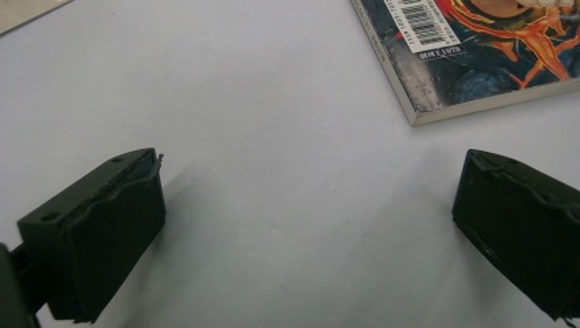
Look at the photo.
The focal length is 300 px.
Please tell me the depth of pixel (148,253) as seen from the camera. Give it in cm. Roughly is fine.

The depth is 9 centimetres.

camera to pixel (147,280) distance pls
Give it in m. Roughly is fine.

Approximately 0.09 metres.

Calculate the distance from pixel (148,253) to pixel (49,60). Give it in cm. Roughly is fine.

It comes to 10 centimetres.

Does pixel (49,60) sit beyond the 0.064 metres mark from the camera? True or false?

true

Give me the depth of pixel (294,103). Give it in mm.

Roughly 118 millimetres from the viewpoint.

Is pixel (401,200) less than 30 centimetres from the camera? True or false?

true

